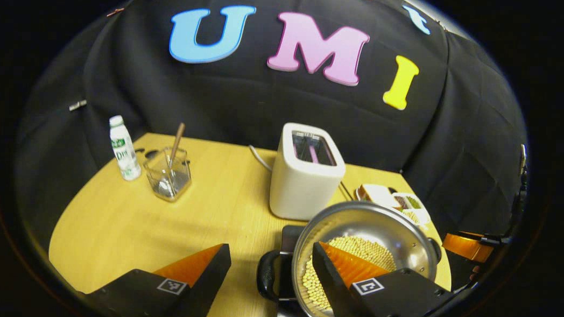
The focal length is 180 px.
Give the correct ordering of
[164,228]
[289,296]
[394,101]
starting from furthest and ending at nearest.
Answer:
[394,101]
[164,228]
[289,296]

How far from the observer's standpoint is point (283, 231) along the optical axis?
273 mm

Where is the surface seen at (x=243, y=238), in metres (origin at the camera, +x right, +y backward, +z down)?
(-0.075, -0.304, 0.177)

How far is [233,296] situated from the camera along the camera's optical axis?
18.5 cm

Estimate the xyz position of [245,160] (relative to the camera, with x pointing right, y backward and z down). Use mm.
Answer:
(-117, -546, 5)

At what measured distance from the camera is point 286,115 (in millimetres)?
674

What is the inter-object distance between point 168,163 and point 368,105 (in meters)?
0.753

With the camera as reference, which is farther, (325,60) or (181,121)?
(181,121)

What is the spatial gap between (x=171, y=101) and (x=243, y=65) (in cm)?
33.5

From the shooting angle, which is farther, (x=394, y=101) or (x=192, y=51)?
(x=394, y=101)

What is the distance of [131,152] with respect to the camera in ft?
1.057

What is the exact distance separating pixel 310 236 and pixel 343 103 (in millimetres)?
603

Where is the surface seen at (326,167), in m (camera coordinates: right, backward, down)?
(0.078, -0.297, 0.017)

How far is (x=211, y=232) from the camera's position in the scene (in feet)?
0.975

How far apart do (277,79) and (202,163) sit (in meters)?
0.424

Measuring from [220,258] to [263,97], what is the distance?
62.3cm

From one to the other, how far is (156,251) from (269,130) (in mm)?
619

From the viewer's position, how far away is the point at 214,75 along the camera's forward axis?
550mm

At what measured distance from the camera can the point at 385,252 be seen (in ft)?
0.795

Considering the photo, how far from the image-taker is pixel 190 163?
0.470m

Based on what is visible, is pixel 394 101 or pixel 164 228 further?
pixel 394 101

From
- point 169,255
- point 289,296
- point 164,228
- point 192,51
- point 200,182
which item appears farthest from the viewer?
point 192,51

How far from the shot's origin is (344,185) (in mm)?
494
